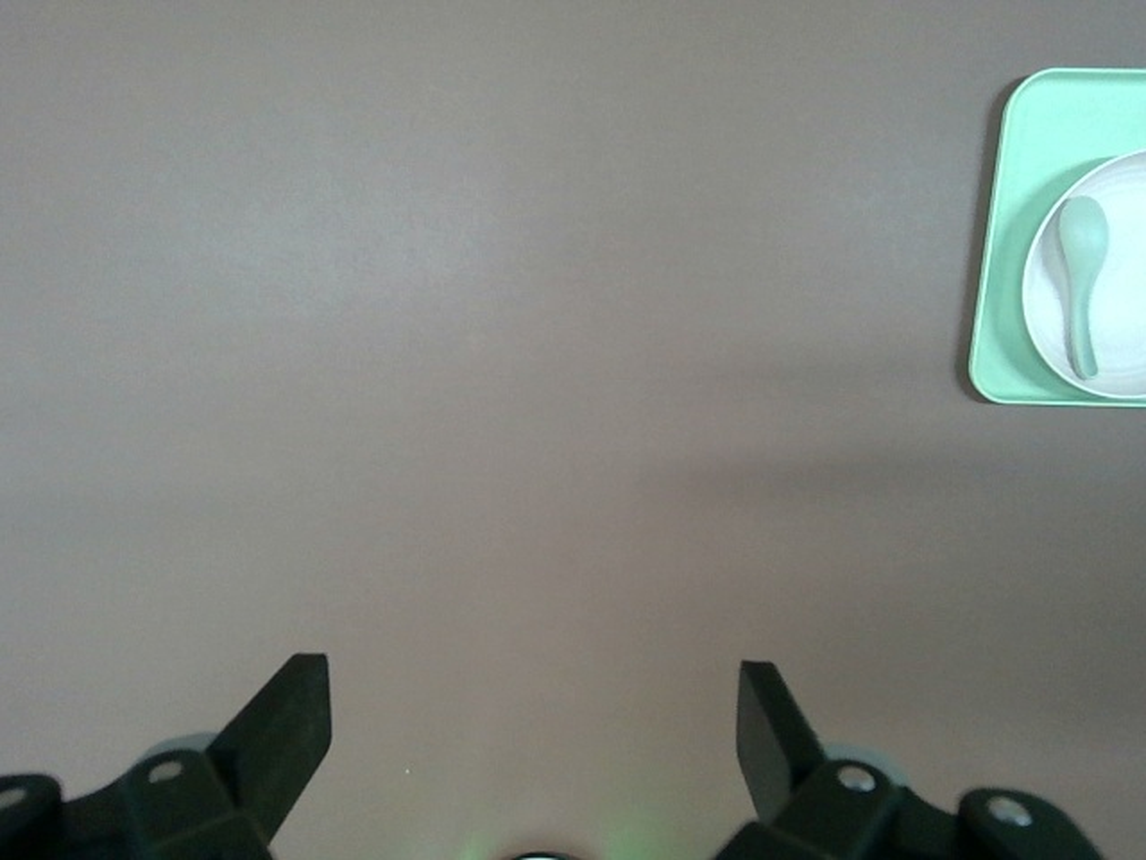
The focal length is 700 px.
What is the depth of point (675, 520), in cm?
63.0
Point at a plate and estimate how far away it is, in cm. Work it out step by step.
Pixel: (1116, 183)
Opposite edges: (1084, 176), (1084, 389)
Span in pixels = 389 - 176 = 213 px
Physical span ≈ 17.5 cm
Depth = focal length × physical span / span in pixels = 700 × 17.5 / 213 = 57.5 cm
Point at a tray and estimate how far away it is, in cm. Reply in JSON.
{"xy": [1068, 117], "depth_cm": 55.6}
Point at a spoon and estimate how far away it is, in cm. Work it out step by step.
Pixel: (1084, 232)
Opposite edges: (1083, 197), (1083, 378)
Span in pixels = 378 - 197 = 181 px
Physical span ≈ 14.9 cm
Depth = focal length × physical span / span in pixels = 700 × 14.9 / 181 = 57.6 cm
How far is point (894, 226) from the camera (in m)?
0.58
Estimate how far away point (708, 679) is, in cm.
66.1
